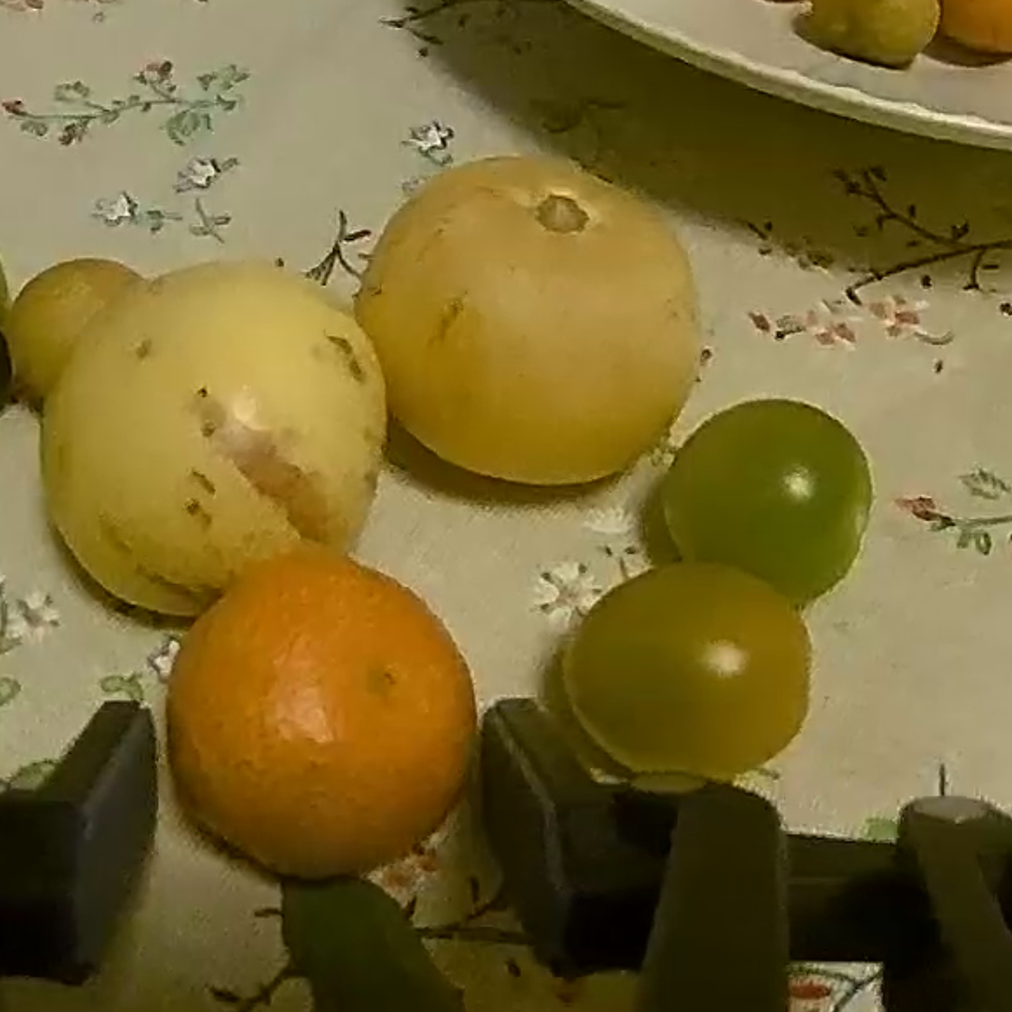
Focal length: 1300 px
If I'm looking into the lens and want the orange at (x=321, y=715) moved next to the green fruit at (x=765, y=486), do I move it to my right or left?
left

Someone meant to say 'the right one' of the orange at (x=321, y=715) and the green fruit at (x=765, y=486), as the camera sees them, but said 'the left one' by mistake. Which did they intend, the orange at (x=321, y=715) or the green fruit at (x=765, y=486)?
the green fruit

